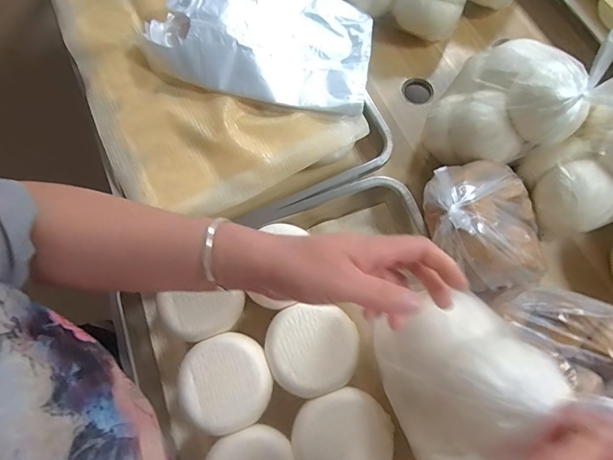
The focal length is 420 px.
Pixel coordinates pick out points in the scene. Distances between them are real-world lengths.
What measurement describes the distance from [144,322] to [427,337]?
14.03 inches

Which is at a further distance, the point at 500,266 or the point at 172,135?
the point at 172,135

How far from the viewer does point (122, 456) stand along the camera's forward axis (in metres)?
0.27

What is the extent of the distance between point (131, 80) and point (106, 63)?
0.163 ft

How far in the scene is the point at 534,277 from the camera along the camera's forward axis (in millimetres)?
537

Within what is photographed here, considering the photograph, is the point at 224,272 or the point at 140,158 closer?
the point at 224,272

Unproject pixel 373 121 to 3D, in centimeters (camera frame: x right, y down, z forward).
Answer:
(9.5, -15.7, 60.1)

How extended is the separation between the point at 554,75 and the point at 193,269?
47.8cm

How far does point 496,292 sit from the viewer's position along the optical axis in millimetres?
543

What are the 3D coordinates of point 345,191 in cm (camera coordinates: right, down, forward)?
(5.0, -5.1, 55.6)

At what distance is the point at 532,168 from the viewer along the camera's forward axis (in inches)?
22.73

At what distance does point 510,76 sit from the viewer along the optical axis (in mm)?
537

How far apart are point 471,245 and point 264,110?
12.90 inches

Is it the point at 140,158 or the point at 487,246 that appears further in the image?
the point at 140,158

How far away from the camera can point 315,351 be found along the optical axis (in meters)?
0.48

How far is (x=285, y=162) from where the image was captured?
1.892 feet

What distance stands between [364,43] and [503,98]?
0.692ft

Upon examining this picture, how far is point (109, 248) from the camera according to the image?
30.2cm

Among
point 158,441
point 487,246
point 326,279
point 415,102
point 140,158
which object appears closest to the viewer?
point 326,279

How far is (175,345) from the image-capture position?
20.92 inches

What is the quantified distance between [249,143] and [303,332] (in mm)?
265

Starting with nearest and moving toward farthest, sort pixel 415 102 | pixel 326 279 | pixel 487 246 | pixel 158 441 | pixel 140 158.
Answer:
pixel 326 279
pixel 158 441
pixel 487 246
pixel 140 158
pixel 415 102

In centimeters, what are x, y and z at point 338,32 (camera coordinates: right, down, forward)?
(4.8, -30.6, 63.6)
